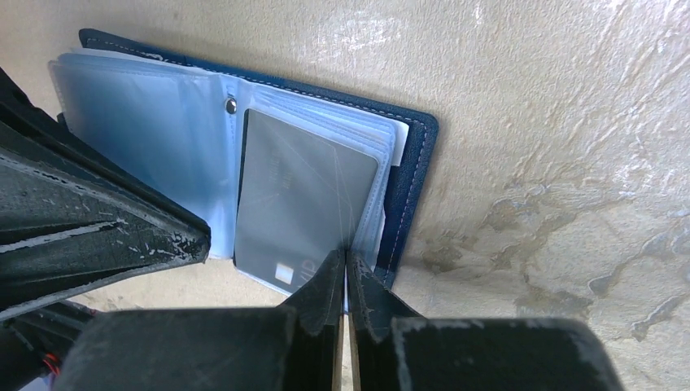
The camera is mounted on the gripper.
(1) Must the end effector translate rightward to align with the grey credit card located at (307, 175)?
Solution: no
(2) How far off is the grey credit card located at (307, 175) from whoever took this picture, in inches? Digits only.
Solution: 5.6
